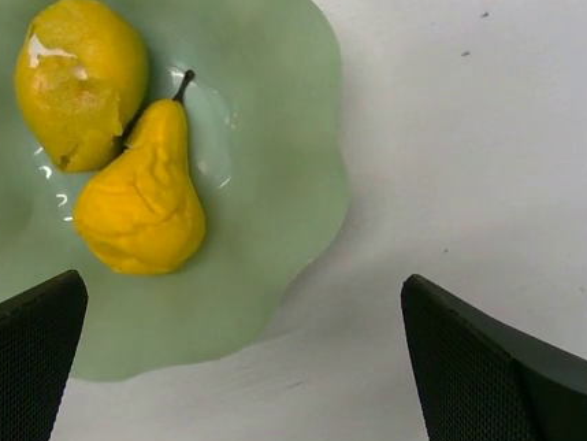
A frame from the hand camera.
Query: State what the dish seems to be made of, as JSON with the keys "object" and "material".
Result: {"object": "dish", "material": "glazed ceramic or glass"}
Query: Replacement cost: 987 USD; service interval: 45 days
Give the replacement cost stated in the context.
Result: 987 USD
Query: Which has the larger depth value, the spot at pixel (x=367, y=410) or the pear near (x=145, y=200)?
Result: the spot at pixel (x=367, y=410)
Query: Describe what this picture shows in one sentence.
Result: Two yellow, artificial-looking fruits sit in a pale green dish with a wavy rim on a white surface, with dark gripper fingers at the lower edges.
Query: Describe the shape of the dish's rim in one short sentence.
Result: The rim is wavy, with a scalloped outline.
